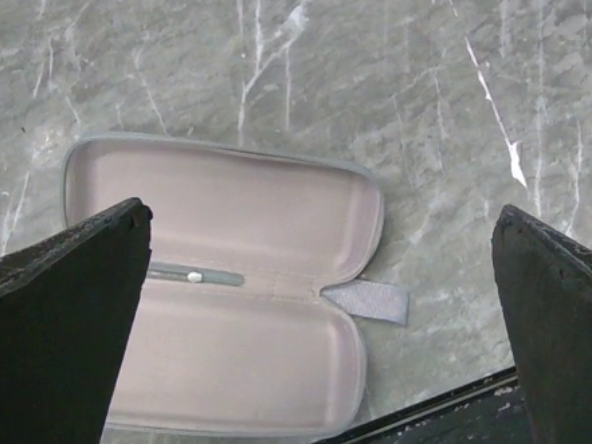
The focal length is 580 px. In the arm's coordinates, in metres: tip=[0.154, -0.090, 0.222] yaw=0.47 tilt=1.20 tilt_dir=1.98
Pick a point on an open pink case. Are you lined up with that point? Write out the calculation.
Open pink case: pixel (223, 276)
Where the gripper would land if lowered straight down: (285, 278)
Gap right in the image ≈ -0.037 m
Gap up in the image ≈ 0.001 m
Image right, in the arm's axes = (cos(yaw), sin(yaw)) = (cos(0.47), sin(0.47)) = (0.892, 0.453)
Image up, in the arm's axes = (-sin(yaw), cos(yaw)) = (-0.453, 0.892)
Move = gap right · image right + gap up · image up = -0.037 · (0.892, 0.453) + 0.001 · (-0.453, 0.892) = (-0.033, -0.016) m
New position = tip + move = (0.154, -0.090) + (-0.033, -0.016) = (0.121, -0.106) m
Distance to move = √((-0.033)² + (-0.016)²) = 0.037 m
Lined up (within 0.02 m)? 0.037 ≥ 0.02, so no
